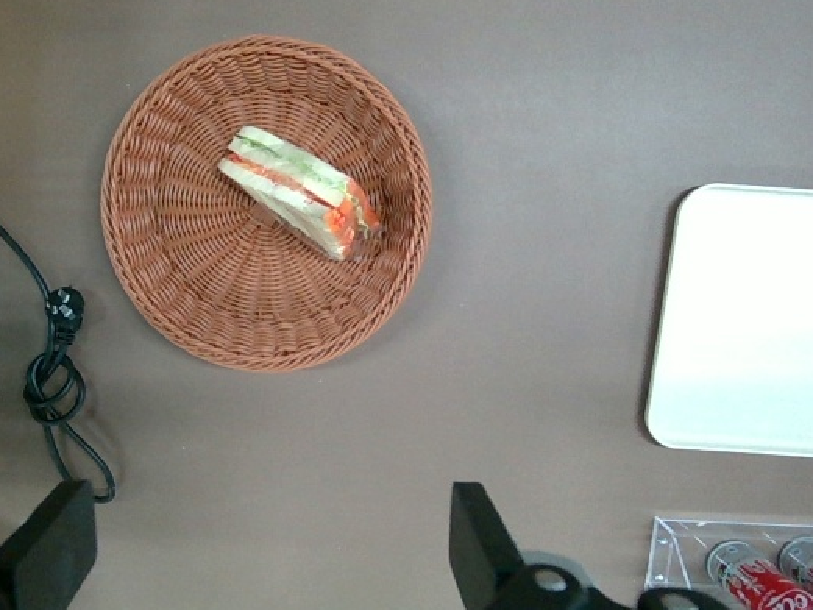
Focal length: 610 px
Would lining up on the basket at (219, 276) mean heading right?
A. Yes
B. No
B
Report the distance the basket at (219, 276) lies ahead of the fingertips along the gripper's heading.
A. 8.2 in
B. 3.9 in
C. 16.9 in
C
